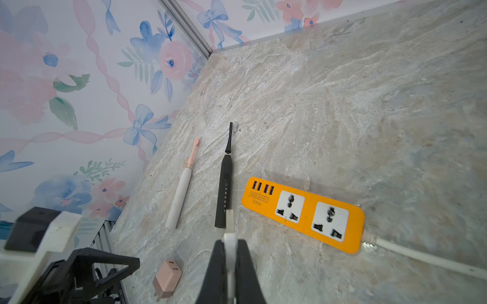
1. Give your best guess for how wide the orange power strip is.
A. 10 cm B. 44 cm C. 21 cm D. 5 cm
D
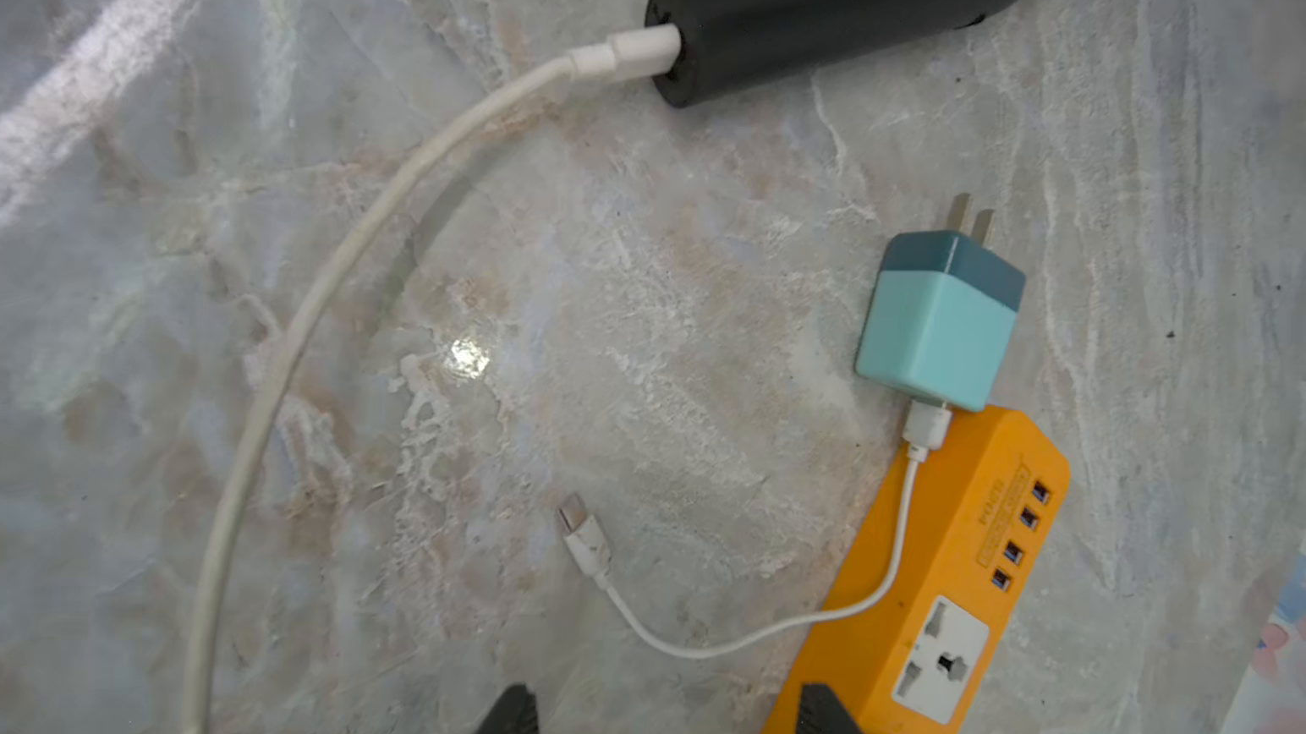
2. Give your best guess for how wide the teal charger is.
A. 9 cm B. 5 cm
B
